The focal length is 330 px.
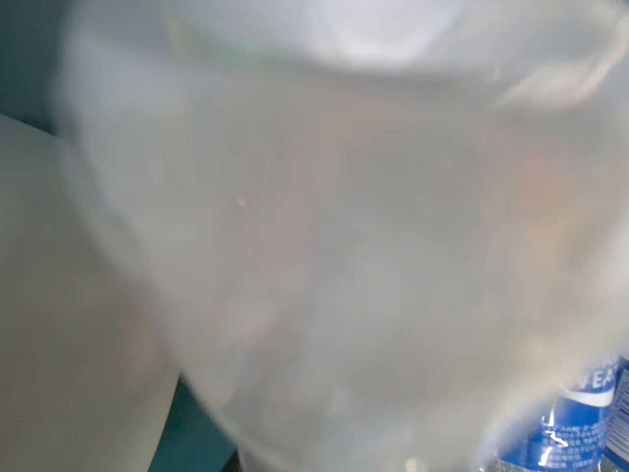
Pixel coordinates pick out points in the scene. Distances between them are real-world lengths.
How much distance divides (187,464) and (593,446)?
22.1 centimetres

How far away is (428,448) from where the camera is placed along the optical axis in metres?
0.09

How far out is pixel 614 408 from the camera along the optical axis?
0.13 metres

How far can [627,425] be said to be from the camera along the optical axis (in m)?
0.12

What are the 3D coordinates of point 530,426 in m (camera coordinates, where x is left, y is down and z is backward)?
(-0.080, 0.066, -0.112)

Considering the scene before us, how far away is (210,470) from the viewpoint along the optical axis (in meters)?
0.21

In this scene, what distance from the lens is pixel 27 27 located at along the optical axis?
0.620 ft

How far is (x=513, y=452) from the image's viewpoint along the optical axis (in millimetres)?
114

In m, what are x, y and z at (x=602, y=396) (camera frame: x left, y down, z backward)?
(-0.105, 0.054, -0.109)

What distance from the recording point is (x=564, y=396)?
109 mm

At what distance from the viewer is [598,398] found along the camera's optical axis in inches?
4.28

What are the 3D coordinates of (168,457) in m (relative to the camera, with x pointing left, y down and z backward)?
(0.095, 0.136, -0.210)

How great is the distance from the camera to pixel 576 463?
0.11 metres
